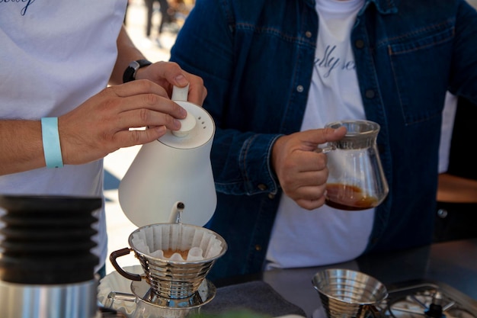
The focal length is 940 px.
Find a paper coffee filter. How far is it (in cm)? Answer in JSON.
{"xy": [176, 242], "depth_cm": 108.3}
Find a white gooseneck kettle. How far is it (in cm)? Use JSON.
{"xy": [173, 173], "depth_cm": 116.5}
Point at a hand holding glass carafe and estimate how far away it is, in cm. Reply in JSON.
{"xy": [355, 168], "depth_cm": 136.6}
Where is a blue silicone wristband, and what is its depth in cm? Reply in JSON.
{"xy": [51, 142], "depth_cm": 116.7}
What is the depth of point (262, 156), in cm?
147.9
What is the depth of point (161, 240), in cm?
107.9
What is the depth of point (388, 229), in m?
1.685
